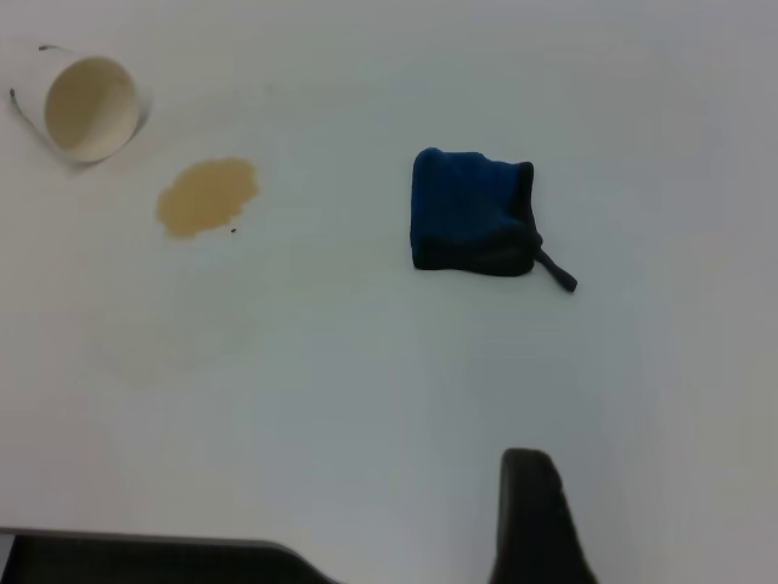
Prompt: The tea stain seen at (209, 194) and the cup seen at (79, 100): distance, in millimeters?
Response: 140 mm

